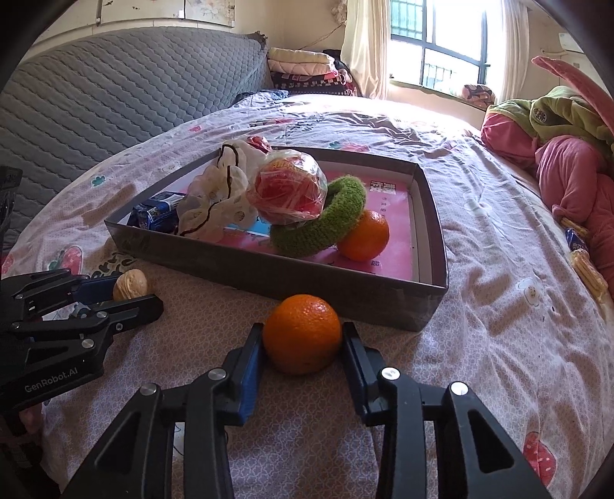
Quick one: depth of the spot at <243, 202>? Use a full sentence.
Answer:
Looking through the camera, the spot at <243, 202> is about 15.9 centimeters away.
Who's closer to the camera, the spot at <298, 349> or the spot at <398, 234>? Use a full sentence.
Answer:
In this photo, of the spot at <298, 349> and the spot at <398, 234>, the one closer to the camera is the spot at <298, 349>.
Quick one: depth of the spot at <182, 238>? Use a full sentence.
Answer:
The estimated depth of the spot at <182, 238> from the camera is 14.1 centimeters.
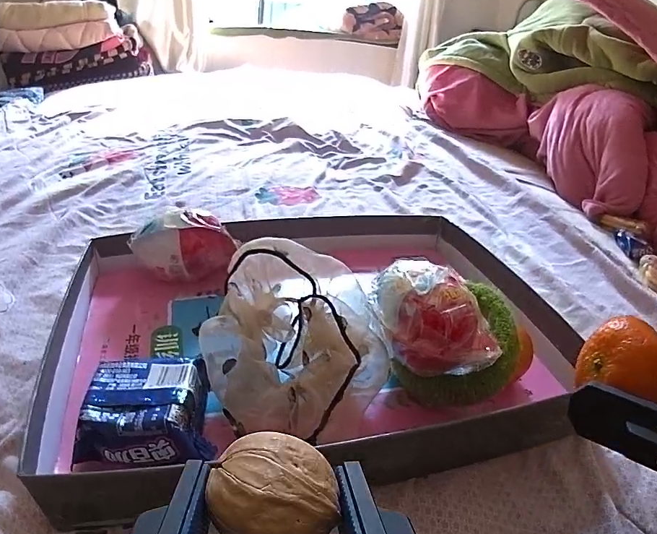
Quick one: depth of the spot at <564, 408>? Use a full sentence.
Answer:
Looking through the camera, the spot at <564, 408> is about 20.4 centimeters away.
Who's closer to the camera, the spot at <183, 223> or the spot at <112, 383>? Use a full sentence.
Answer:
In this photo, of the spot at <183, 223> and the spot at <112, 383>, the one closer to the camera is the spot at <112, 383>.
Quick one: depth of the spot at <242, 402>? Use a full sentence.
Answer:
The estimated depth of the spot at <242, 402> from the camera is 18.7 centimeters.
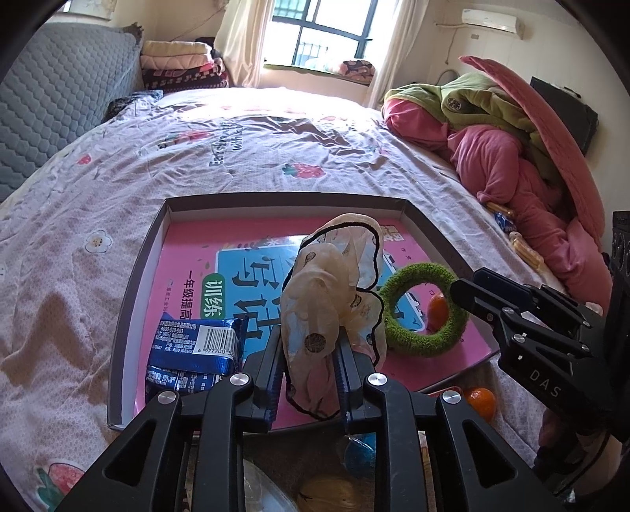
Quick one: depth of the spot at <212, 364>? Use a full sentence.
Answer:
Looking through the camera, the spot at <212, 364> is about 11.6 centimeters away.
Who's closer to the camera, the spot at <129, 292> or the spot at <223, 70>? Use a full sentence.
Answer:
In this photo, of the spot at <129, 292> and the spot at <223, 70>, the one closer to the camera is the spot at <129, 292>.
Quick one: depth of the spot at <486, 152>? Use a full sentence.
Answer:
The estimated depth of the spot at <486, 152> from the camera is 48.7 centimeters.
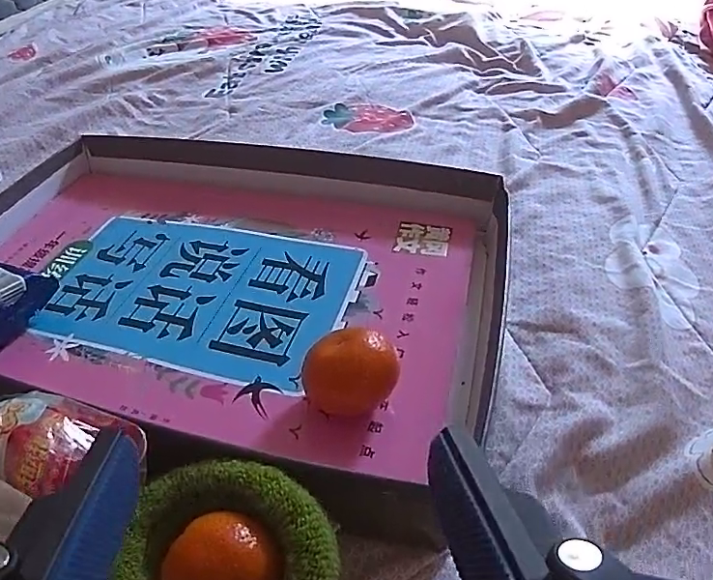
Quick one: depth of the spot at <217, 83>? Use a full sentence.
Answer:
Looking through the camera, the spot at <217, 83> is about 53.4 centimeters away.
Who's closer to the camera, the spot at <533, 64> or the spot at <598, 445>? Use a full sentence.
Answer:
In this photo, of the spot at <533, 64> and the spot at <598, 445>, the one closer to the camera is the spot at <598, 445>.
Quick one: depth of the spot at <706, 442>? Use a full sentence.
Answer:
The estimated depth of the spot at <706, 442> from the camera is 23.0 centimeters.
